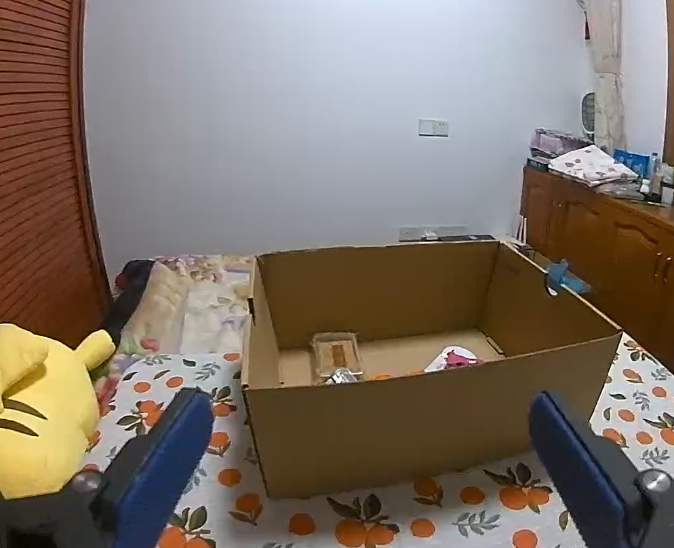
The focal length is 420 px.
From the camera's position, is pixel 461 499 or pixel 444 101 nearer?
pixel 461 499

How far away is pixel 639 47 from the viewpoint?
151.0cm

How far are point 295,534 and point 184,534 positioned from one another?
8.9 centimetres

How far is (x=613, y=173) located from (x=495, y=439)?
1.865 metres

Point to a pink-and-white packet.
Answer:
[452, 359]

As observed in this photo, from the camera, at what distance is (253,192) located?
7.049 ft

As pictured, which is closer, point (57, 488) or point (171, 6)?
point (57, 488)

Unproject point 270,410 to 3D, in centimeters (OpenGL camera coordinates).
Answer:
(-4.4, -8.8, -25.7)

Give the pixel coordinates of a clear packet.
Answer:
(337, 354)

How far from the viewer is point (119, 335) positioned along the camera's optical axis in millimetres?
819

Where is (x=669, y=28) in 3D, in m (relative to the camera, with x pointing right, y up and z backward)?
(1.573, 1.212, -1.254)

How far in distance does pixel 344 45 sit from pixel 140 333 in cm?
172.0

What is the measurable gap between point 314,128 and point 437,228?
0.902 m

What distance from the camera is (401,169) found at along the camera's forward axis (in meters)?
2.202

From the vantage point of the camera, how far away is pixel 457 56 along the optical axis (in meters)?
1.972

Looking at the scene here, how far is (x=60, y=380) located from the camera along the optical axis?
21.60 inches

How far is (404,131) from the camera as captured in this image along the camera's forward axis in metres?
2.117

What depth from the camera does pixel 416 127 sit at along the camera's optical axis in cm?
211.6

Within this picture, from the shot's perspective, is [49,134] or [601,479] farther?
[49,134]
